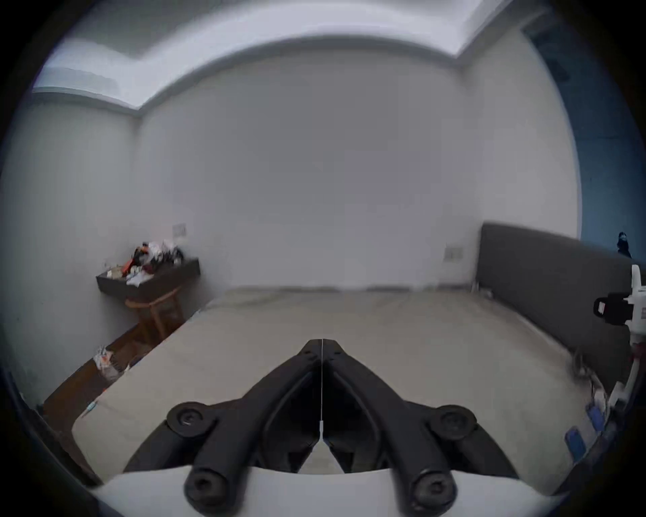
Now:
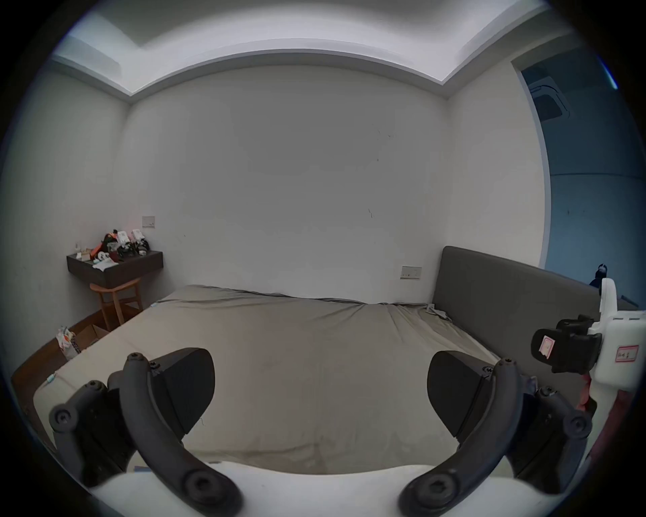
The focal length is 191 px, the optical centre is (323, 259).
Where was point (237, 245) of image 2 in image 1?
[277, 243]
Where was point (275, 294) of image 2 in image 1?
[321, 287]
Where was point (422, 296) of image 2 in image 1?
[465, 275]
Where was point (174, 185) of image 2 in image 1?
[201, 191]
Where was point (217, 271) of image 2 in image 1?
[259, 271]
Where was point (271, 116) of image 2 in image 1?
[292, 109]
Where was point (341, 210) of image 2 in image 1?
[379, 195]
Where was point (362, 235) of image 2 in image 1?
[403, 219]
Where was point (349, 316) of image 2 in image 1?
[399, 302]
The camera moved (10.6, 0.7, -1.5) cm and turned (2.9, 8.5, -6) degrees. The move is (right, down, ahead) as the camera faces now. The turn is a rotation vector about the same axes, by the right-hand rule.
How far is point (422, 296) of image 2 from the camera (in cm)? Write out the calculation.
Match in image 1: (465, 275)
Lens distortion: too large to triangulate
Depth by eye ≈ 141.7 cm
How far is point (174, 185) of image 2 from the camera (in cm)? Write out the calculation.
Match in image 1: (201, 191)
Lens distortion: too large to triangulate
Depth by eye ≈ 112.5 cm
